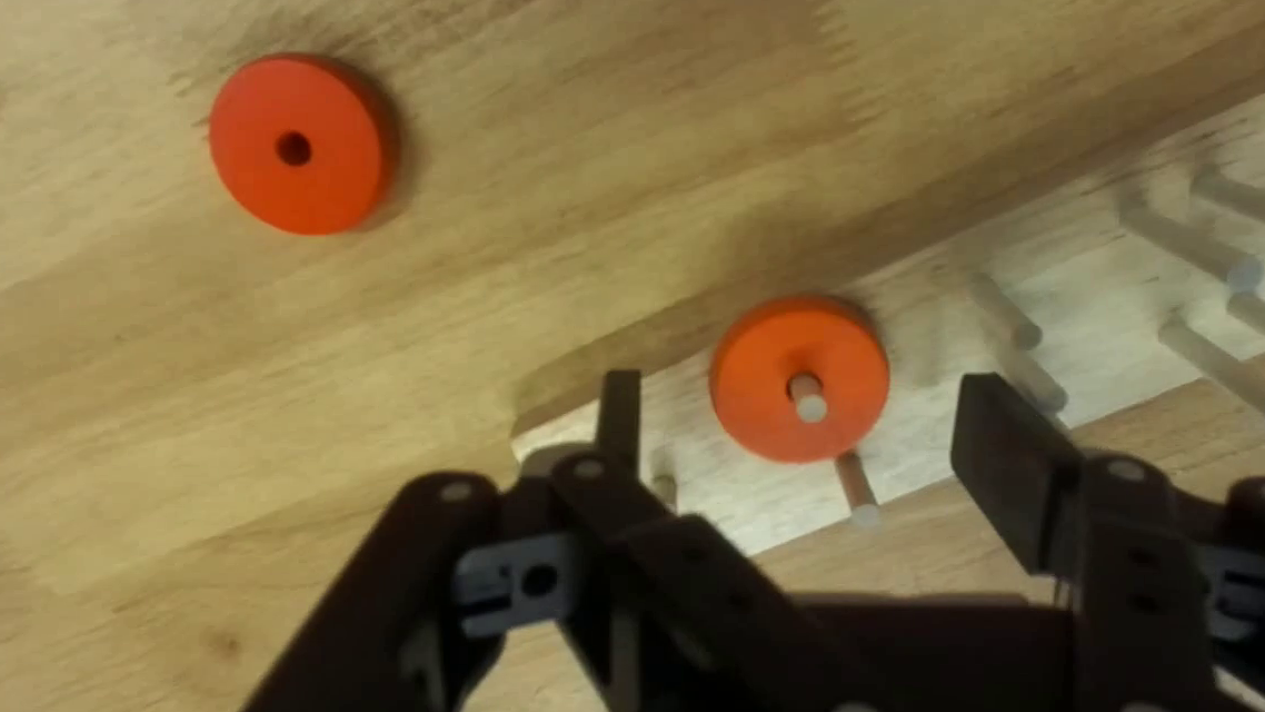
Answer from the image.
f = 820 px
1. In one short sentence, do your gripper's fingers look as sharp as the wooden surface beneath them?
No, the gripper looks blurrier than the wooden surface.
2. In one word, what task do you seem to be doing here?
Stacking
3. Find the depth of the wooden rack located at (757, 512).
around 19.4 cm
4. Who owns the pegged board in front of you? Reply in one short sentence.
I can't tell who owns it from a photo.
